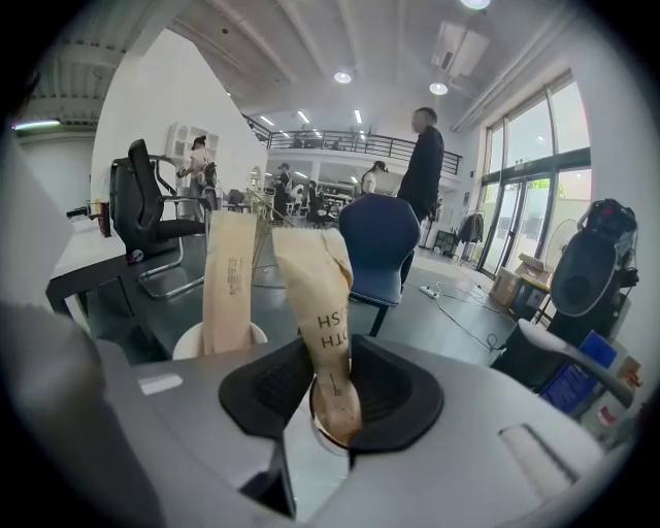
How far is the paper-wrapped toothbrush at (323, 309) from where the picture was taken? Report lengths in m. It's about 0.09m away.
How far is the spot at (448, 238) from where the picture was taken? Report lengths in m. It's about 4.34m away.
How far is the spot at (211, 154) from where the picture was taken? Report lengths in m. It's about 2.24m away.
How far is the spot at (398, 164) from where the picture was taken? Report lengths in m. It's about 4.61m away.
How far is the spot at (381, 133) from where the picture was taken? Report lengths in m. It's about 4.53m away.
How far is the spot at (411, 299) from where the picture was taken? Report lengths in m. It's about 1.45m away.
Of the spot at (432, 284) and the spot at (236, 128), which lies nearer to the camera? Pretty sure it's the spot at (432, 284).
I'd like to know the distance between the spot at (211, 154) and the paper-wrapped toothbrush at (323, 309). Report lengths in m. That's roughly 3.87m.
